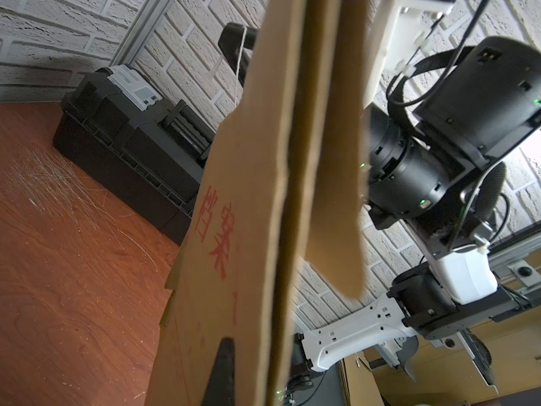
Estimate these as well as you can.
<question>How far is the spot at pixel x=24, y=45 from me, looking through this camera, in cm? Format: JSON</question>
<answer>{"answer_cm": 40.1}</answer>
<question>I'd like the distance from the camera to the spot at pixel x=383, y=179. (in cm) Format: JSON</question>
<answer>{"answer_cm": 20.2}</answer>
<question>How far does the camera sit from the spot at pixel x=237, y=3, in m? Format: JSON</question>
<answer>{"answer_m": 0.588}</answer>
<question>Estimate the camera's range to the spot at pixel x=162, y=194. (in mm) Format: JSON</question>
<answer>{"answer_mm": 505}</answer>
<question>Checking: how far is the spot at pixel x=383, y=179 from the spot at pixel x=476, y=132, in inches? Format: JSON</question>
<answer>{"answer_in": 2.2}</answer>
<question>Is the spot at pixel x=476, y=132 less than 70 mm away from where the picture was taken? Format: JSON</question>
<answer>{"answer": false}</answer>
